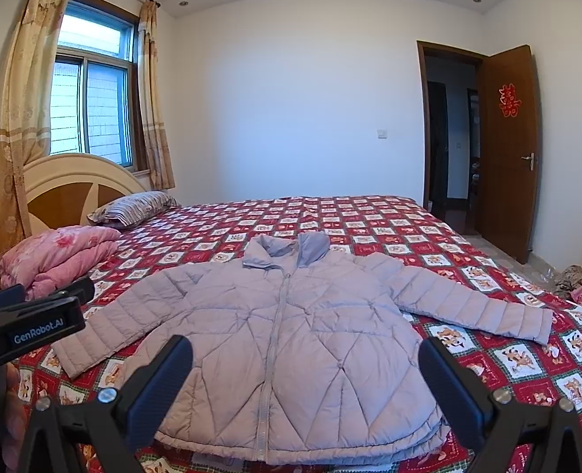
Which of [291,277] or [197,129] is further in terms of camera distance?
[197,129]

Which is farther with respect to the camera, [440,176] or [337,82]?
[440,176]

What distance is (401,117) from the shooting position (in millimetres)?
2267

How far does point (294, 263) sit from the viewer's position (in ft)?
2.41

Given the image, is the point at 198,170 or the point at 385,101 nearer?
the point at 385,101

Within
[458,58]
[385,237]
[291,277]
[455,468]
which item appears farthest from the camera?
[458,58]

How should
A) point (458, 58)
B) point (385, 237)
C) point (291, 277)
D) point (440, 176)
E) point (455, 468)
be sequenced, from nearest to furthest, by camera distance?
point (455, 468) < point (291, 277) < point (385, 237) < point (458, 58) < point (440, 176)

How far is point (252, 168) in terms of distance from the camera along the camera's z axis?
2527mm

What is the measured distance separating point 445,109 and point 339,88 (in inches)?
97.84

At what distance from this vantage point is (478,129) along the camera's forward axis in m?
3.51

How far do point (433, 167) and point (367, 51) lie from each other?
2.39 m

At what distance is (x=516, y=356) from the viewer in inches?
11.71

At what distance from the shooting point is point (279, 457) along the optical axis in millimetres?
230

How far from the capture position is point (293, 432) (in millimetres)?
255

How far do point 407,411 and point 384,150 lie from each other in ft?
8.18

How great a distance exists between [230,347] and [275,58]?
2583mm

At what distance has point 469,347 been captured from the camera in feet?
1.19

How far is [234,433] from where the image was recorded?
0.846 ft

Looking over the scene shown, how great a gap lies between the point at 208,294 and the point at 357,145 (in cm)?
225.9

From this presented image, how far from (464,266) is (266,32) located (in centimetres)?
261.7

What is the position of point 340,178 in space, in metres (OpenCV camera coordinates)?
(0.468, -0.556, 2.505)

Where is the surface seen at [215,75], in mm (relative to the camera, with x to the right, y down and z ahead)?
(-741, -1577, 2228)

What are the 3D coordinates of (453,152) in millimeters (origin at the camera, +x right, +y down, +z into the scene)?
(2640, -1447, 3718)
